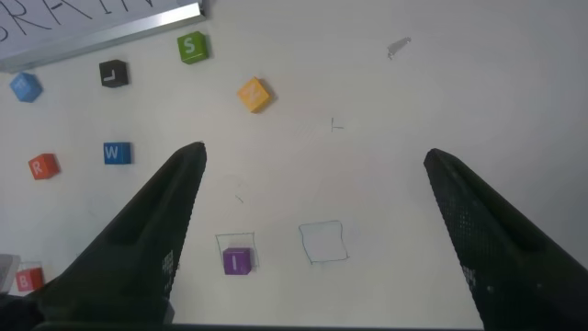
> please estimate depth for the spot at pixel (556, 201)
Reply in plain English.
About 11.7 in.
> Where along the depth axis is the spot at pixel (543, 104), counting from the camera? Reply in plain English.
About 11.6 in from the camera.
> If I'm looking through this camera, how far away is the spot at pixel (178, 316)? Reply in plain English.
I'd estimate 15.8 in.
